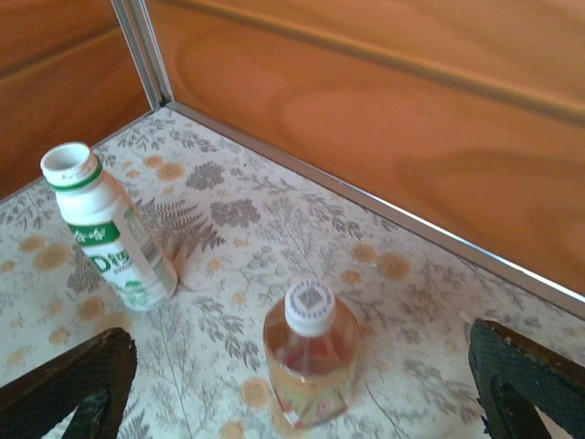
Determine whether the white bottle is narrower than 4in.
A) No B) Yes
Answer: B)
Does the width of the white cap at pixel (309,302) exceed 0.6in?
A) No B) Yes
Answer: B)
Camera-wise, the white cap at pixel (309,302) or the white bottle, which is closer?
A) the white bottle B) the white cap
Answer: B)
